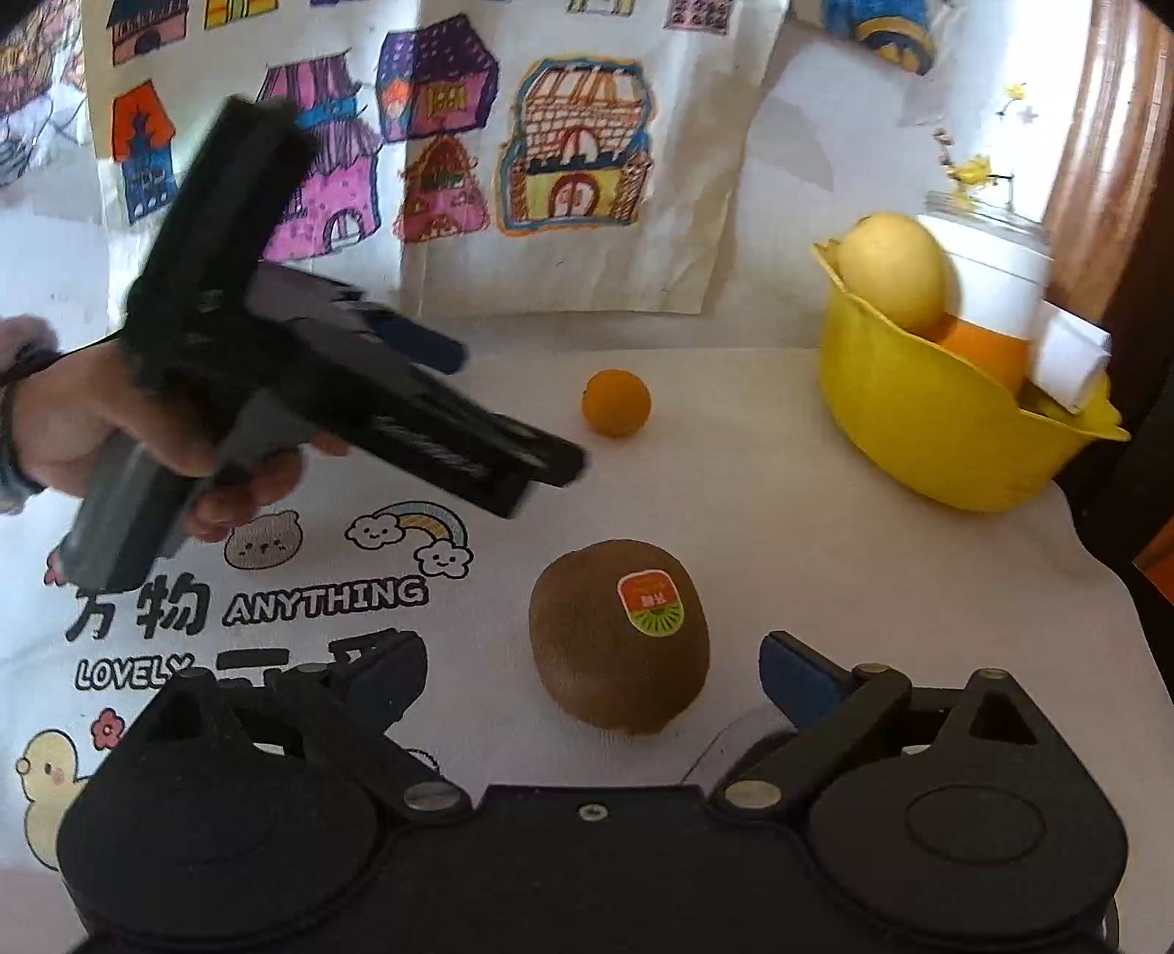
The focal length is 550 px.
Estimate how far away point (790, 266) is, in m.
0.33
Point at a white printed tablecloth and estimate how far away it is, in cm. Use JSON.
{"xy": [843, 529], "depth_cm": 25.1}
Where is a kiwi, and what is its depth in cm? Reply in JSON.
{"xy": [618, 635], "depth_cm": 15.1}
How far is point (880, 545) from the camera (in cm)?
24.6
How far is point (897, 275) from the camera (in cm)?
20.1
